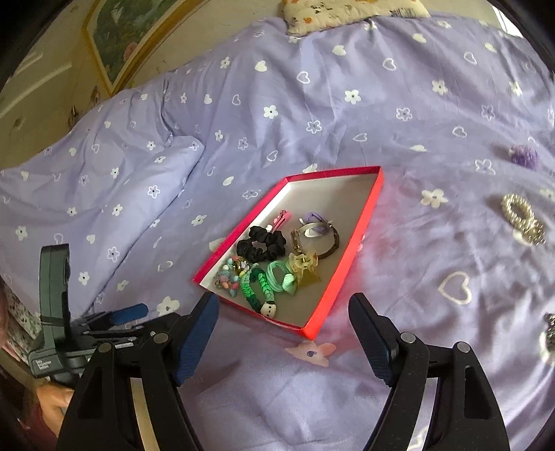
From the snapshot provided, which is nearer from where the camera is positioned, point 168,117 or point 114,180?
point 114,180

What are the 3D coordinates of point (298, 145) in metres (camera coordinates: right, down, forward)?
(0.043, -0.244, 0.524)

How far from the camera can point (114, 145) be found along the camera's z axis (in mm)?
604

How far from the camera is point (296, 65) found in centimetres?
43.7

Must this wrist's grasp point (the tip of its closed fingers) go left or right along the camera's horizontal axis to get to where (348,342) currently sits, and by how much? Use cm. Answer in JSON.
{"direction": "right", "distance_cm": 5.6}

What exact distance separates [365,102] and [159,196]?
0.682 m

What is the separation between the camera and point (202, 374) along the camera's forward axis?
169mm

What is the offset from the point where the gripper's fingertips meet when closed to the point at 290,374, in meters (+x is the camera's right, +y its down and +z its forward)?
(0.005, 0.062, 0.003)

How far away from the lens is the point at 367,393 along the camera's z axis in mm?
104

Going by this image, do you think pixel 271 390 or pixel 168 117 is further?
pixel 168 117

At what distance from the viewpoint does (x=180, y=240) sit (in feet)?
1.498

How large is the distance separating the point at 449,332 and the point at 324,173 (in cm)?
33.8

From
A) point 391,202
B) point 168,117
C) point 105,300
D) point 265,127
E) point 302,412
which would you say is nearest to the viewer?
point 302,412

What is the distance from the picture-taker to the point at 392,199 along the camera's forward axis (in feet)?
0.930

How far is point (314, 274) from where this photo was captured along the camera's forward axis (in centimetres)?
22.6

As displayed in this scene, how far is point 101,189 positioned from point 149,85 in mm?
565

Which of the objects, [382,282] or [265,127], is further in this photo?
[265,127]

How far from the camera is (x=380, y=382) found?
0.115 m

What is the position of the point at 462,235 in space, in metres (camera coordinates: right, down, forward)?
(0.212, -0.003, 0.183)

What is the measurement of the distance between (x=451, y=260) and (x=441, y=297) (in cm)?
4.9

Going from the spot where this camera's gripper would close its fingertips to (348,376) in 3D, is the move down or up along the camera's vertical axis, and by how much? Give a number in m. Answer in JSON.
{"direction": "down", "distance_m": 0.061}

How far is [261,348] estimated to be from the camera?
0.162 m

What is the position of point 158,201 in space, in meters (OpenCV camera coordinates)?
(-0.410, -0.123, 0.619)

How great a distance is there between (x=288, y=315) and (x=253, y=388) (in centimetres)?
9.3

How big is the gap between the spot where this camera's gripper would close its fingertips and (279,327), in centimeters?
8.9

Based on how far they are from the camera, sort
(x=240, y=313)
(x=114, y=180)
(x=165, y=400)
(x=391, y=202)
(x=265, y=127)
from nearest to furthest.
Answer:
(x=165, y=400)
(x=240, y=313)
(x=391, y=202)
(x=265, y=127)
(x=114, y=180)

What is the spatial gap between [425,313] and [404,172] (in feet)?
0.824
